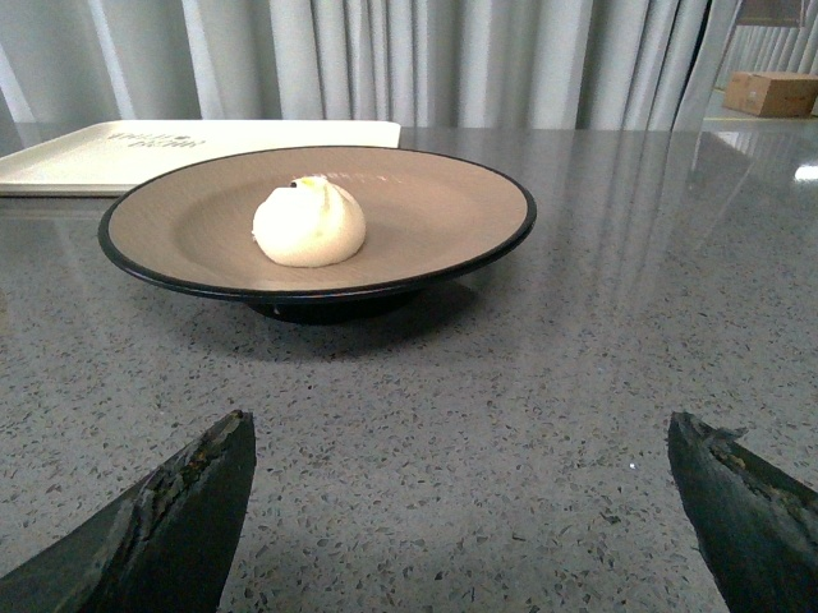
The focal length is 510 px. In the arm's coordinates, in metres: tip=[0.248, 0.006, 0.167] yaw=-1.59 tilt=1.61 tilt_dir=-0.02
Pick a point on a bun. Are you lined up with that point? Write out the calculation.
Bun: pixel (308, 222)
Where the gripper would land if lowered straight down: below the picture
Error right in the picture ≈ -0.057 m
Error up in the picture ≈ 0.158 m
Picture right, in the arm's axes = (cos(yaw), sin(yaw)) = (cos(-1.59), sin(-1.59)) = (-0.019, -1.000)
Picture up, in the arm's axes = (-sin(yaw), cos(yaw)) = (1.000, -0.019)
Move = error right * picture right + error up * picture up = -0.057 * (-0.019, -1.000) + 0.158 * (1.000, -0.019) = (0.159, 0.054) m
New position = tip + move = (0.248, 0.006) + (0.159, 0.054) = (0.407, 0.060) m
Length of the move = sqrt(0.159^2 + 0.054^2) = 0.168 m
Lined up (within 0.02 m)? 0.168 >= 0.02, so no
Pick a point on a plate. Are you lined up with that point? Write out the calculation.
Plate: pixel (433, 203)
Where the gripper would land if lowered straight down: below the picture
Error right in the picture ≈ 0.005 m
Error up in the picture ≈ 0.240 m
Picture right, in the arm's axes = (cos(yaw), sin(yaw)) = (cos(-1.59), sin(-1.59)) = (-0.019, -1.000)
Picture up, in the arm's axes = (-sin(yaw), cos(yaw)) = (1.000, -0.019)
Move = error right * picture right + error up * picture up = 0.005 * (-0.019, -1.000) + 0.240 * (1.000, -0.019) = (0.240, -0.010) m
New position = tip + move = (0.248, 0.006) + (0.240, -0.010) = (0.488, -0.004) m
Length of the move = sqrt(0.240^2 + (-0.010)^2) = 0.240 m
Lined up (within 0.02 m)? 0.240 >= 0.02, so no
